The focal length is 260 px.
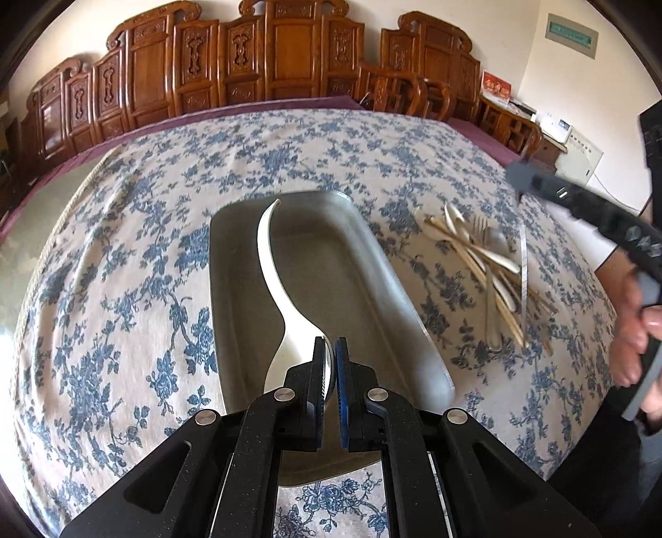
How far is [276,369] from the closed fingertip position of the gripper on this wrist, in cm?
3.8

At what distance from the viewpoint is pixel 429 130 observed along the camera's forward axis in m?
0.552

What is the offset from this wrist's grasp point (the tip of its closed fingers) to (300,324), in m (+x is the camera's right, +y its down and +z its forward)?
(-0.017, -0.010, 0.014)

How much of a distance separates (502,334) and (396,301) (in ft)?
0.460

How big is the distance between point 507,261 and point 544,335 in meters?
0.102

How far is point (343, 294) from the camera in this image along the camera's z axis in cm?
22.1

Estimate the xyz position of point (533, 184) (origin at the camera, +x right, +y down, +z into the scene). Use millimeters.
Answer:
(117, -56, 104)

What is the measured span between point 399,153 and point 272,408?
1.533 feet

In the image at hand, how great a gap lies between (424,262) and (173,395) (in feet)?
0.865

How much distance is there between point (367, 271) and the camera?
0.211 m

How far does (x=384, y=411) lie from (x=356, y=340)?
0.412 ft

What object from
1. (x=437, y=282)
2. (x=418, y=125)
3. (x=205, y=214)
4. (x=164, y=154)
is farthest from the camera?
(x=418, y=125)

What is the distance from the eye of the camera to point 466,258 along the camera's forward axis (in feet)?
0.869

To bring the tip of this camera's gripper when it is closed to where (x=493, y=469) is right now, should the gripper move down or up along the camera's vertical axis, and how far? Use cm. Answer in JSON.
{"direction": "down", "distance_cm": 1.7}

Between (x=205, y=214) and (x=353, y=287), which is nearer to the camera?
(x=353, y=287)

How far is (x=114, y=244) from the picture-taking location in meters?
0.229

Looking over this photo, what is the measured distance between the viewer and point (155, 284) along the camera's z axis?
20.6 centimetres

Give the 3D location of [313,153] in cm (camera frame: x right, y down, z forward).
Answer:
(-2.7, -21.0, 37.9)

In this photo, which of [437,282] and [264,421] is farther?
[437,282]

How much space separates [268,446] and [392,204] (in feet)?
1.007

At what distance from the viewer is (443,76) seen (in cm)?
100.3

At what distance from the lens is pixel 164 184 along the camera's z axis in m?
0.304

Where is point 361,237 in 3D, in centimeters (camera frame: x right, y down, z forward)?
(2.6, -3.7, 20.8)

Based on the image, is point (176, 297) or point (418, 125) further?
point (418, 125)

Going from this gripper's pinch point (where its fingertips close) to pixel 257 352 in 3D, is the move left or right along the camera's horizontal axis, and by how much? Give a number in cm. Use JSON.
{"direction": "left", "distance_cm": 5.5}

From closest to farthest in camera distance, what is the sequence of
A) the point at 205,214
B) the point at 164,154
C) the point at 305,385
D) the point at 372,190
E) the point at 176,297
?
1. the point at 305,385
2. the point at 176,297
3. the point at 205,214
4. the point at 372,190
5. the point at 164,154

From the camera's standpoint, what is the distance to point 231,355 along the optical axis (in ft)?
0.533
